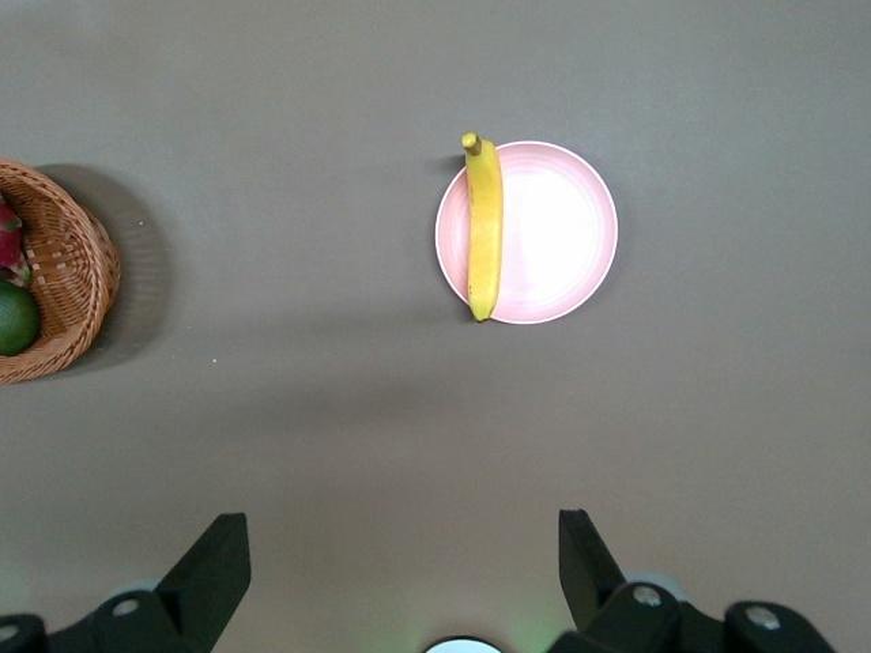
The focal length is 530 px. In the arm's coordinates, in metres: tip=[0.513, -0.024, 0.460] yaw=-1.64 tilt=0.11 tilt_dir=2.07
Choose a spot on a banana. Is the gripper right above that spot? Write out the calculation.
Banana: at (482, 159)
Going straight down, the gripper lands at: (463, 309)
Gap right in the image ≈ 0.022 m
Gap up in the image ≈ 0.160 m
Image right, in the arm's axes = (cos(yaw), sin(yaw)) = (cos(-1.64), sin(-1.64)) = (-0.069, -0.998)
Image up, in the arm's axes = (-sin(yaw), cos(yaw)) = (0.998, -0.069)
Move = gap right × image right + gap up × image up = 0.022 × (-0.069, -0.998) + 0.160 × (0.998, -0.069) = (0.158, -0.033) m
Target = tip + move = (0.513, -0.024) + (0.158, -0.033) = (0.671, -0.057) m
Distance to move = √(0.158² + (-0.033)²) = 0.161 m
Lined up (within 0.02 m)? 0.161 ≥ 0.02, so no
